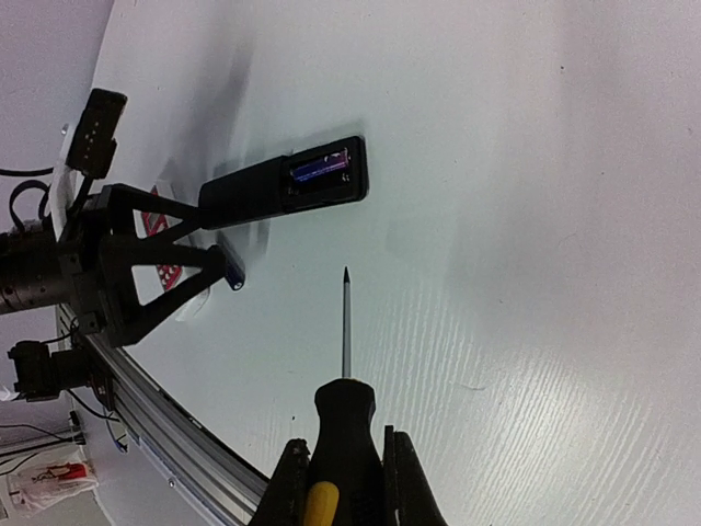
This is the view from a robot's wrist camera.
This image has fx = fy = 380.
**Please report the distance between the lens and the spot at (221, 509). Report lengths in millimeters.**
306 millimeters

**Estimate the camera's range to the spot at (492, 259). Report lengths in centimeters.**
17.0 centimeters

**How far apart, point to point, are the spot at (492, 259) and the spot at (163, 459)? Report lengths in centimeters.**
42.0 centimeters

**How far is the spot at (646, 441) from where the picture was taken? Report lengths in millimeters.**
123 millimeters

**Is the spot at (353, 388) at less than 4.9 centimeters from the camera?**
no

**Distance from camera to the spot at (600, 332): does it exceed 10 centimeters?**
yes

